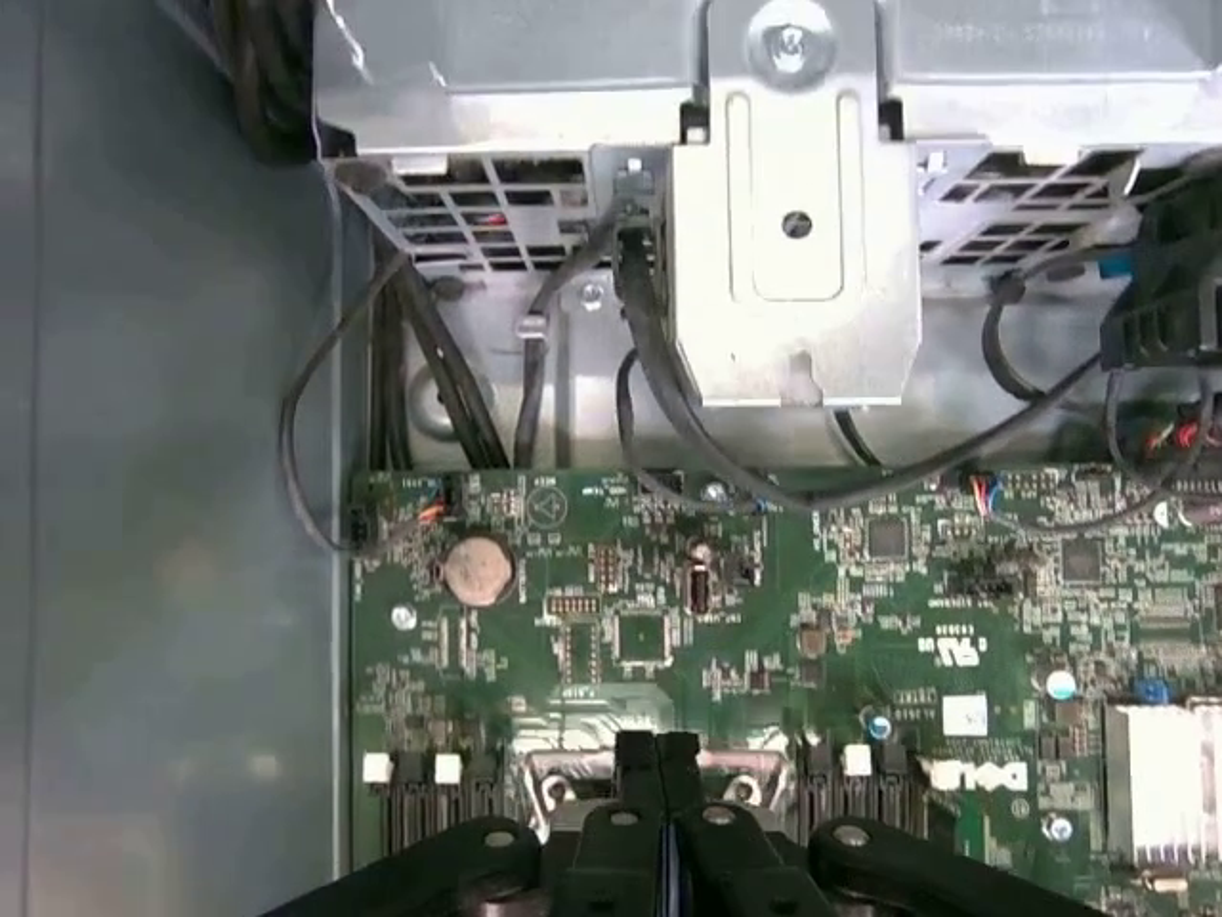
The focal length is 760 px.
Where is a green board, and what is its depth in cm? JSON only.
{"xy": [770, 631], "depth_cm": 22.7}
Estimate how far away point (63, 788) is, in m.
0.11
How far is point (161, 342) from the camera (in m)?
0.14
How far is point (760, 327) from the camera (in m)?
0.15
